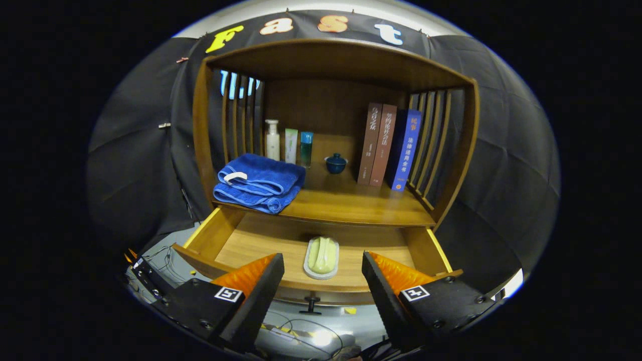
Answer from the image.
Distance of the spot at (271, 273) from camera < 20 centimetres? yes
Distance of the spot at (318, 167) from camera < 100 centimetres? yes
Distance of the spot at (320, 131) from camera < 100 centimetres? yes
